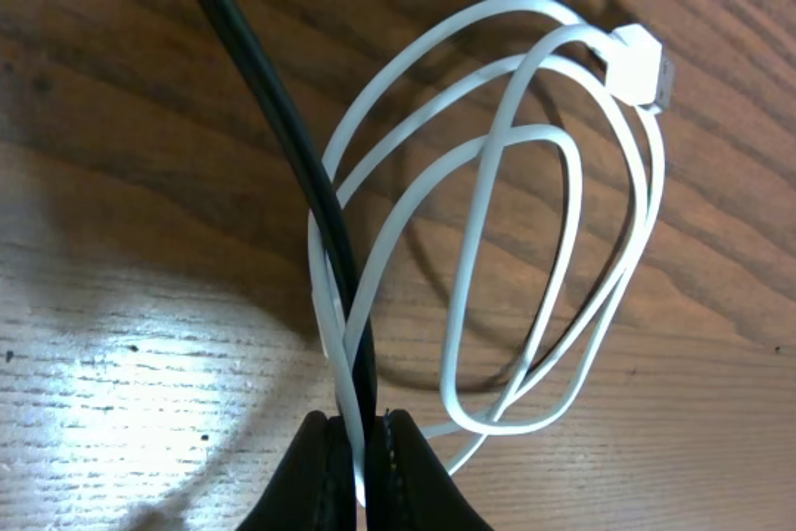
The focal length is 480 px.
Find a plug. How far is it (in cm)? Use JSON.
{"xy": [639, 75], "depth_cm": 11.1}
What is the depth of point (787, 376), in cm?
20.9
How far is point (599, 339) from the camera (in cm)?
15.1
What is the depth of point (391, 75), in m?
0.094
